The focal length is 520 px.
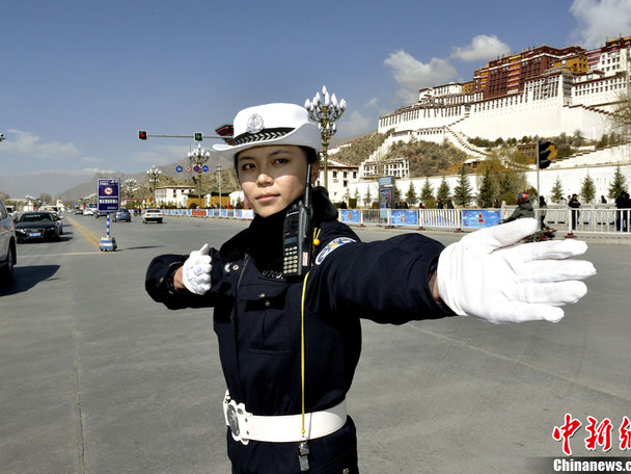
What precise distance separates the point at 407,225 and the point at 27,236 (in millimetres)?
19471

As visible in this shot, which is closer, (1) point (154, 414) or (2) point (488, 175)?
(1) point (154, 414)

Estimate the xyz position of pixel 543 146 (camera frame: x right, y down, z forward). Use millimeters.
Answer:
(7592, -3027, 17410)

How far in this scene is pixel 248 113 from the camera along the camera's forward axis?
5.78 feet

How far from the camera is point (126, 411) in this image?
416cm

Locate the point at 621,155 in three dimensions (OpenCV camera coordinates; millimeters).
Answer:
(38343, -10223, 65436)

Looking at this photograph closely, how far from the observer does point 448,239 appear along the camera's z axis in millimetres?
20216

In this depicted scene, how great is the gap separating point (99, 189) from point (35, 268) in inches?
299

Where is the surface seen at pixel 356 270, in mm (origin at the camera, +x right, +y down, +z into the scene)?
(100, 83, 1285)

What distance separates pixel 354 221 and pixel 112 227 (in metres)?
18.9

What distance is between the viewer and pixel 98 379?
494cm

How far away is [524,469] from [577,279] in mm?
2532

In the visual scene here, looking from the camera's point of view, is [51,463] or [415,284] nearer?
[415,284]

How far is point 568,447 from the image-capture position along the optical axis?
11.1ft

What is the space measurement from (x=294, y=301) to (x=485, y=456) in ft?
7.86

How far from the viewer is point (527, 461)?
10.5ft

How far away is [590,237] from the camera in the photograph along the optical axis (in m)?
19.7

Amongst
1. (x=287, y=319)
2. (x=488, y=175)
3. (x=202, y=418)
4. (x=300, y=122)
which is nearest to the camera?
(x=287, y=319)

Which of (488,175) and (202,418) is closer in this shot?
(202,418)

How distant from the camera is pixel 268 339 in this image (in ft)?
4.94

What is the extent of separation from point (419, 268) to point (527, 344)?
16.9 feet

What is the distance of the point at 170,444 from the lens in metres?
3.55

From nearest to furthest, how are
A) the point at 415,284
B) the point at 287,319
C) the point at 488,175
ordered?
the point at 415,284 → the point at 287,319 → the point at 488,175
